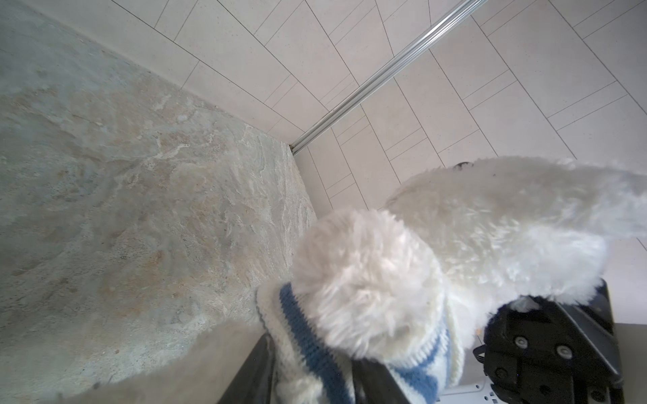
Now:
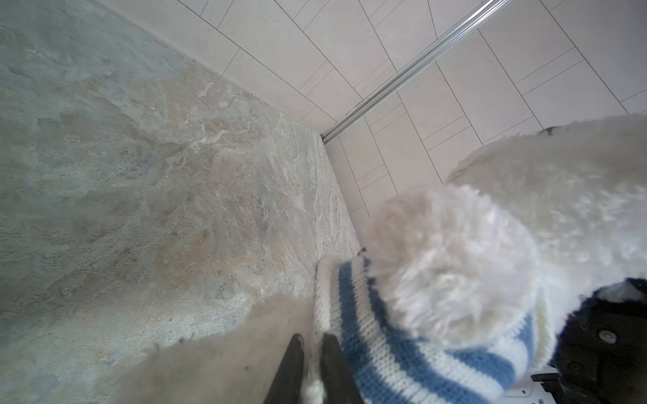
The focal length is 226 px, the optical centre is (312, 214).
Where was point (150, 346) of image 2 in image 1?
[91, 384]
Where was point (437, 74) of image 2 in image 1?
[396, 89]
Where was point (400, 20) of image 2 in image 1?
[359, 39]
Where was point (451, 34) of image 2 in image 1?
[406, 53]
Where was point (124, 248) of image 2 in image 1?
[61, 278]
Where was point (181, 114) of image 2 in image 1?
[133, 129]
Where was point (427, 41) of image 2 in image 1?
[385, 58]
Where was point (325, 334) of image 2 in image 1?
moved
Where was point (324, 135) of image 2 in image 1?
[292, 146]
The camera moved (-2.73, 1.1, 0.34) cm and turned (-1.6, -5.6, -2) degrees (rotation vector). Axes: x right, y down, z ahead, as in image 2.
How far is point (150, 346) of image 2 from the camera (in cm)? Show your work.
Match in image 1: (91, 384)
Lens distortion: small, but non-square pixels can throw off triangulation
Estimated depth ≈ 25.7 cm
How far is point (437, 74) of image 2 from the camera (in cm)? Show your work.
Match in image 1: (396, 89)
Lens distortion: small, but non-square pixels can throw off triangulation
Estimated depth ≈ 72.1 cm
